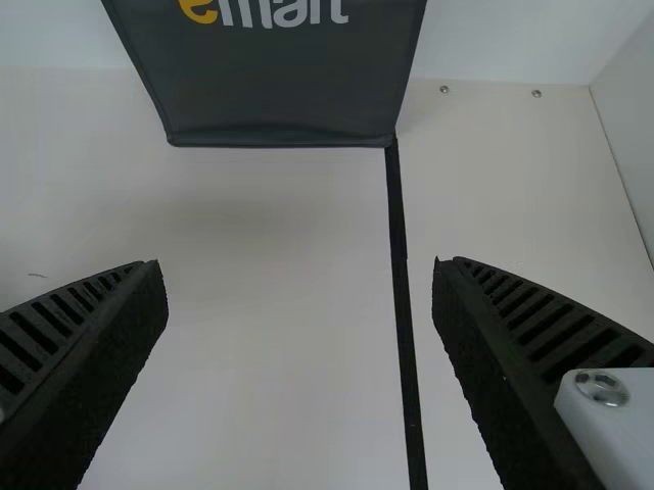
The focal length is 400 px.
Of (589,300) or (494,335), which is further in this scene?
(589,300)

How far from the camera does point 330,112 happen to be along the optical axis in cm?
48.0

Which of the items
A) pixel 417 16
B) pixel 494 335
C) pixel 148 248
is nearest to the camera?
pixel 494 335

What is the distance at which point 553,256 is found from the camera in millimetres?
484

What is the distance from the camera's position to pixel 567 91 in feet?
1.982

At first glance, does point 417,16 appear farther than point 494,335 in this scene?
Yes

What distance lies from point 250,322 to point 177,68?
27.6cm

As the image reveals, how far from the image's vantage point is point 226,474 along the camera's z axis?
37.1 centimetres

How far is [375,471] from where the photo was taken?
0.378 m

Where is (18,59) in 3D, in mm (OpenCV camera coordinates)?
(-435, -261, 560)

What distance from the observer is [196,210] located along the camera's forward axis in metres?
0.486

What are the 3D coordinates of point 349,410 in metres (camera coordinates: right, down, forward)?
(0.022, 0.166, 0.399)

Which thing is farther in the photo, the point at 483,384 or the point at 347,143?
the point at 347,143

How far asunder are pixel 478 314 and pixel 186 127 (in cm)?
48.9

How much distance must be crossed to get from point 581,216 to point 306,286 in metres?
0.365

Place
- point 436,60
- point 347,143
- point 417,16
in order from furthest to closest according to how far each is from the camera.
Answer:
point 436,60 → point 347,143 → point 417,16

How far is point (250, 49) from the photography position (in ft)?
1.274

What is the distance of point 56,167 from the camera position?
0.502 meters

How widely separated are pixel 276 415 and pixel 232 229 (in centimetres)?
21.5

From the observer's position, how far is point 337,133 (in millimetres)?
515

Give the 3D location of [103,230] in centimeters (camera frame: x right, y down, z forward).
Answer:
(-26.4, -1.7, 47.0)

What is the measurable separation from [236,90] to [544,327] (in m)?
0.428

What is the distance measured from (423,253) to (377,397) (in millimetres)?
173
